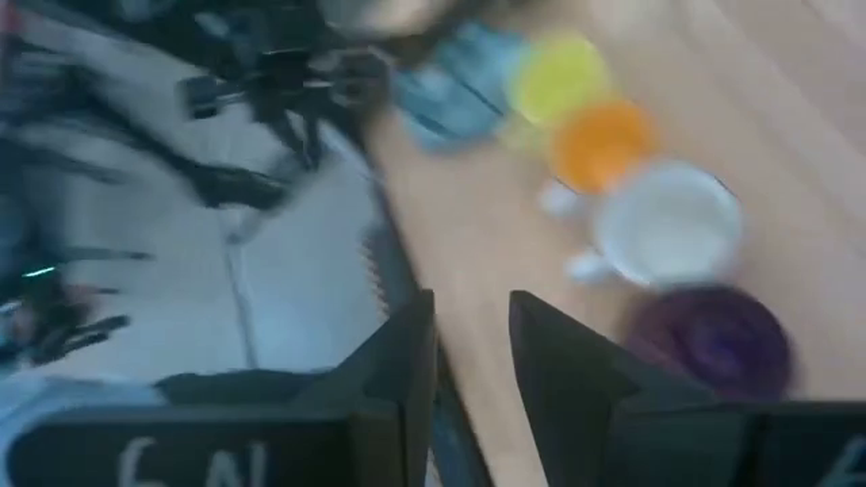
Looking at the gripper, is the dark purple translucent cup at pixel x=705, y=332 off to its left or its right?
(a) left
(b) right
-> (b)
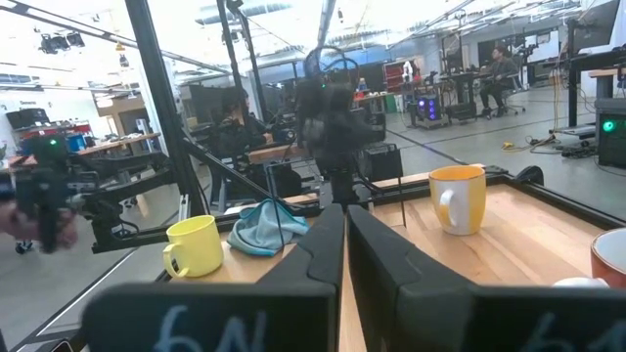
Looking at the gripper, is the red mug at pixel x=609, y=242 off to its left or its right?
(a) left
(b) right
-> (b)
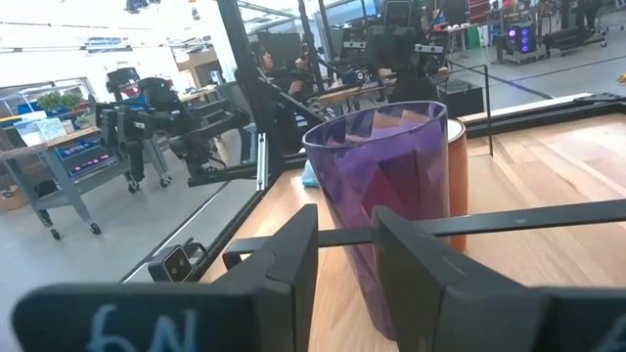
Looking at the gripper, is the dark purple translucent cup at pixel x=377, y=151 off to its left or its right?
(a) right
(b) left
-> (a)
